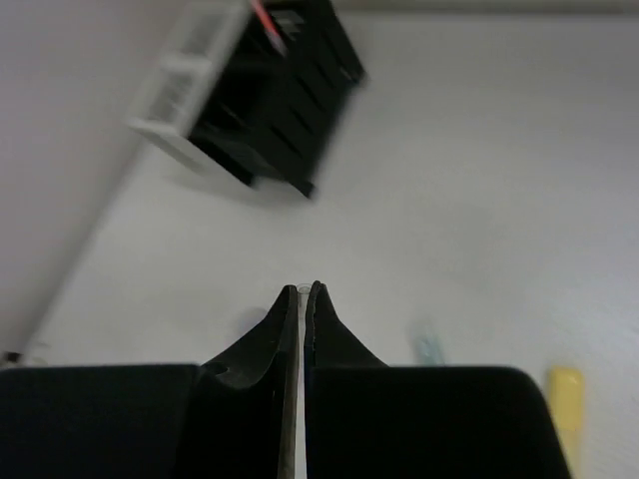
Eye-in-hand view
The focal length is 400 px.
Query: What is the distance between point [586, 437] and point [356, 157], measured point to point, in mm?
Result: 329 millimetres
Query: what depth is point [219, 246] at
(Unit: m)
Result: 0.500 metres
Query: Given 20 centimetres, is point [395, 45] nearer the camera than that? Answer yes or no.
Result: no
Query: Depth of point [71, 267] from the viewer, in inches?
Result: 24.6 inches
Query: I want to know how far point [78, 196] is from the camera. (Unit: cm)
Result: 66.2 centimetres
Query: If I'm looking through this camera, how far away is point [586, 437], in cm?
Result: 28.3 centimetres
